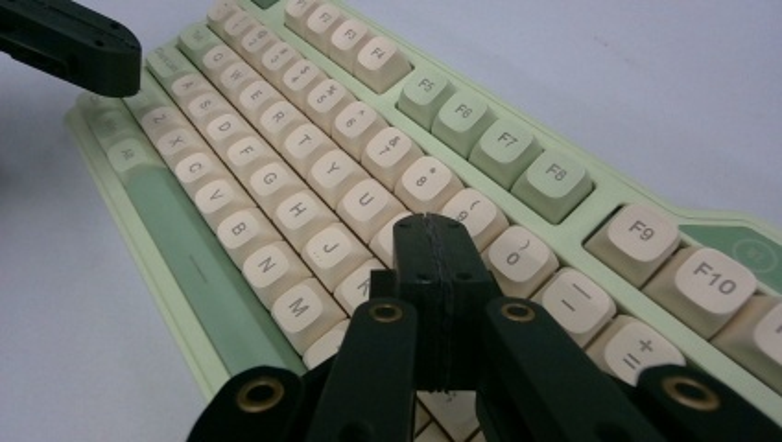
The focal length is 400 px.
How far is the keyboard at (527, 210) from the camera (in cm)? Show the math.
Physical size: about 23.1 cm
Opposite edges: (102, 191), (758, 221)
Size in pixels = sqrt((758 - 102)^2 + (221 - 191)^2) = 657 px
Depth = focal length * physical size / size in pixels = 400 * 23.1 / 657 = 14.1 cm
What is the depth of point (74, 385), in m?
0.147
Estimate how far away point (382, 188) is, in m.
0.134
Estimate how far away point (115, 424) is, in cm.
13.8
